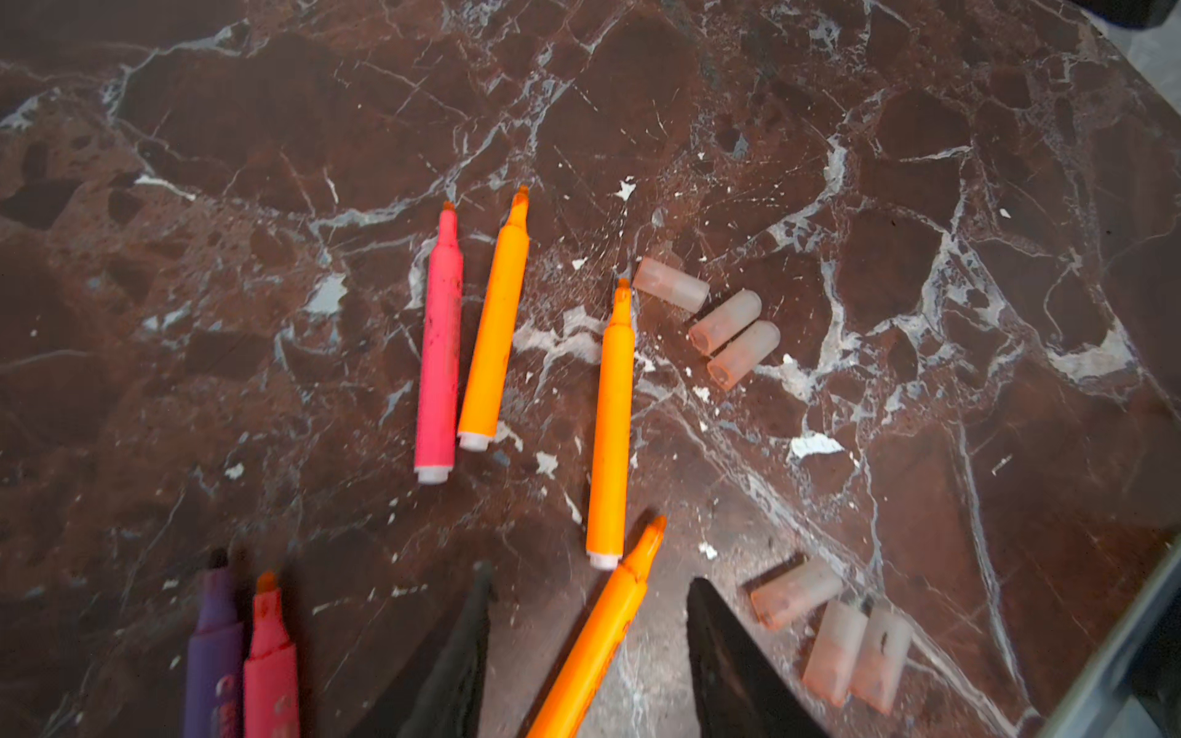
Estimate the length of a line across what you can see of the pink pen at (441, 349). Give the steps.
Real size ~ 12.2 cm
Opposite edges: (433, 483), (451, 203)
Size in the image = sqrt((451 - 433)**2 + (483 - 203)**2) = 281 px
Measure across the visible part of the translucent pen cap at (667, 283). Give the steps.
Real size ~ 3.6 cm
Opposite edges: (637, 270), (705, 300)
Size in the image = sqrt((705 - 637)**2 + (300 - 270)**2) = 74 px
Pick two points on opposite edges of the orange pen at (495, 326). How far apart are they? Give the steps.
Real size ~ 12.2 cm
Opposite edges: (472, 450), (522, 187)
Size in the image = sqrt((522 - 472)**2 + (450 - 187)**2) = 268 px
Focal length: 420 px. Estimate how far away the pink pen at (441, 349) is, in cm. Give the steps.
Distance = focal length * real size / size in the image = 420 * 12.2 / 281 = 18.2 cm
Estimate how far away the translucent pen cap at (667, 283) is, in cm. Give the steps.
Distance = focal length * real size / size in the image = 420 * 3.6 / 74 = 20.4 cm
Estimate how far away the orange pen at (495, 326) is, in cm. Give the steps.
Distance = focal length * real size / size in the image = 420 * 12.2 / 268 = 19.1 cm
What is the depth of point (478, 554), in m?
0.175
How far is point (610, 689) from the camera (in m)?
0.169
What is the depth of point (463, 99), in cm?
22.7
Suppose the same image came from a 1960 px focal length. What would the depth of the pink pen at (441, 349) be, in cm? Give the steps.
Distance = focal length * real size / size in the image = 1960 * 12.2 / 281 = 85.1 cm
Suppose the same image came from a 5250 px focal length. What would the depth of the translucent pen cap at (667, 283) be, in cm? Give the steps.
Distance = focal length * real size / size in the image = 5250 * 3.6 / 74 = 255.4 cm
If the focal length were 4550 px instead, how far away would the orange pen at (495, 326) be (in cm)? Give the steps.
Distance = focal length * real size / size in the image = 4550 * 12.2 / 268 = 207.1 cm
